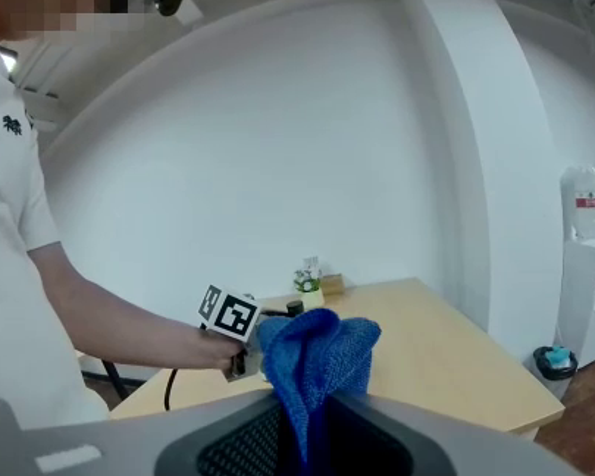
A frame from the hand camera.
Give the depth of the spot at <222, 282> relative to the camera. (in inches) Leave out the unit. 52.1
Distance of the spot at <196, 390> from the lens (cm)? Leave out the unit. 46.4
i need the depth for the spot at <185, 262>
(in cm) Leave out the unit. 136.7
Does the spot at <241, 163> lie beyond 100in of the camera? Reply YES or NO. NO
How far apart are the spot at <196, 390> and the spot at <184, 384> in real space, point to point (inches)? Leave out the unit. 2.5
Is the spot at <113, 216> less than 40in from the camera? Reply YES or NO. NO
